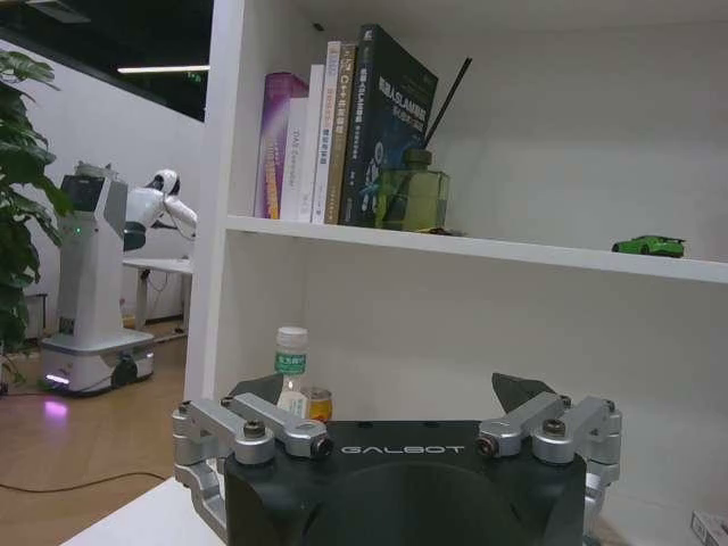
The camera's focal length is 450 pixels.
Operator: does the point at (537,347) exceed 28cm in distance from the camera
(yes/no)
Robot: Yes.
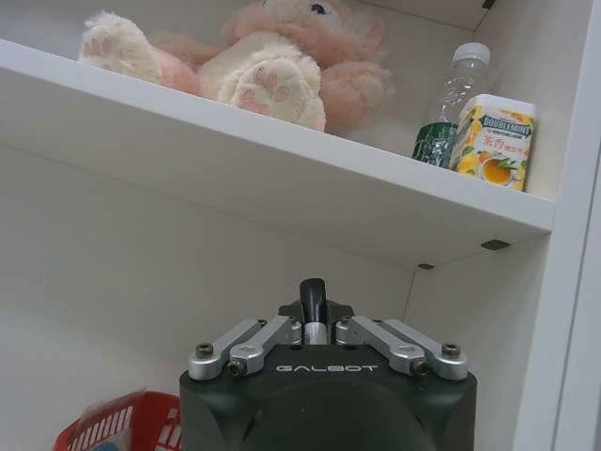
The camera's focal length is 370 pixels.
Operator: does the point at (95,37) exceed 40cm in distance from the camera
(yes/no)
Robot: No.
